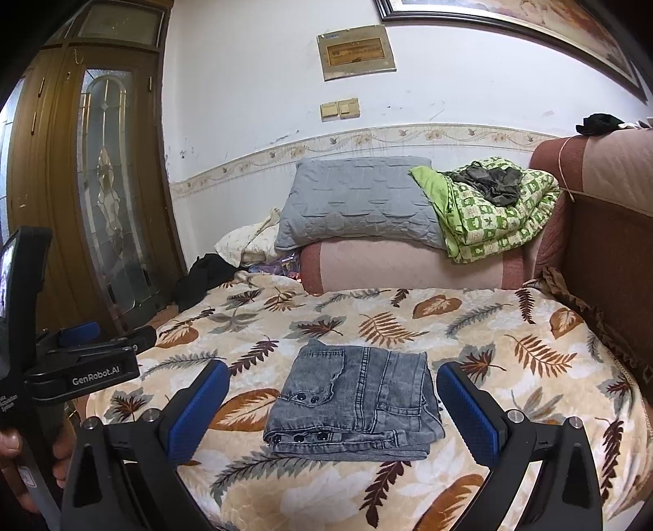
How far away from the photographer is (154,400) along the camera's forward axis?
397 mm

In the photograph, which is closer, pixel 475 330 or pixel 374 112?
pixel 475 330

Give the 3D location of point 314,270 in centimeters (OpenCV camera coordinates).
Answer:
(-5.8, -6.2, 88.5)

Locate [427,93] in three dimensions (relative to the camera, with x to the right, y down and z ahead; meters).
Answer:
(0.408, -0.818, 0.760)

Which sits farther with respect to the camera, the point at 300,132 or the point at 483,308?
the point at 300,132

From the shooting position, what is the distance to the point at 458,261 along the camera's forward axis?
2.209 feet

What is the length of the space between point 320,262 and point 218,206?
2.558 ft

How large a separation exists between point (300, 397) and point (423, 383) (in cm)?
19.7

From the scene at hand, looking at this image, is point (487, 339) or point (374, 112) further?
point (374, 112)

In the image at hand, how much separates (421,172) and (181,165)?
4.450ft

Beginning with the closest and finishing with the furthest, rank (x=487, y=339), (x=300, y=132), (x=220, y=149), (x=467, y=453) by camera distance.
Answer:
(x=467, y=453) < (x=487, y=339) < (x=300, y=132) < (x=220, y=149)

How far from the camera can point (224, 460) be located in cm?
28.6

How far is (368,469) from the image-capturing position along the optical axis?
267 millimetres

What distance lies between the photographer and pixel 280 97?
922mm

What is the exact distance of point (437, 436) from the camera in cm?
27.8

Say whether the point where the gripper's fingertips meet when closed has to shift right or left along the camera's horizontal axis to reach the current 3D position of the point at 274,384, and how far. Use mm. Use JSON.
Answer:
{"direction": "left", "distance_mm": 113}

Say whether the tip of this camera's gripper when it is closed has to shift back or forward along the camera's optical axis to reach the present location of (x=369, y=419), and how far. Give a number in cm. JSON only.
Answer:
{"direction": "forward", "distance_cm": 17.4}

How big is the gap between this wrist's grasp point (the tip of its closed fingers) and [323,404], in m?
0.25

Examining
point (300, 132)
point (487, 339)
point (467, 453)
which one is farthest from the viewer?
point (300, 132)

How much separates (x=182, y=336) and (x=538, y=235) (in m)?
1.15

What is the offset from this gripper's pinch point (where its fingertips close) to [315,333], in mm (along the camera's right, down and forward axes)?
(-39, 79, 492)

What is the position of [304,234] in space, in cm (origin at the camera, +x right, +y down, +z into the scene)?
(-9.3, -18.6, 86.2)

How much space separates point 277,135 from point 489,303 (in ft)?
3.65

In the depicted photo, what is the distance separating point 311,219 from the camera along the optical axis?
0.83 meters

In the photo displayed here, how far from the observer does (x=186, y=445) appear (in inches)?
2.65

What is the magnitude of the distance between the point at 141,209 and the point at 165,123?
570 millimetres

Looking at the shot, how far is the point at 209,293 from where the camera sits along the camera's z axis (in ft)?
3.00
